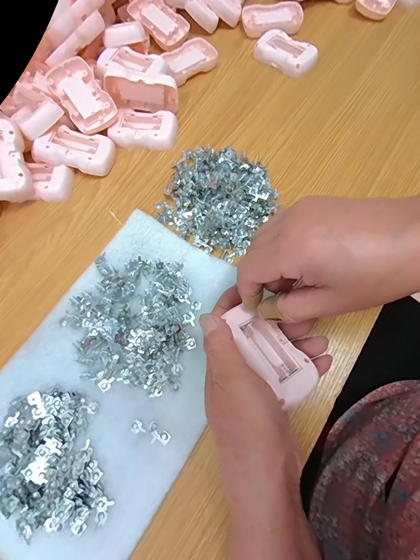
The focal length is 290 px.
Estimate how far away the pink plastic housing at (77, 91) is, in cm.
35.3
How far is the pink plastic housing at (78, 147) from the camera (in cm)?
34.9
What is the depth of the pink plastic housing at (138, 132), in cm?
36.8
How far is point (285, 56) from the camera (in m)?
0.397
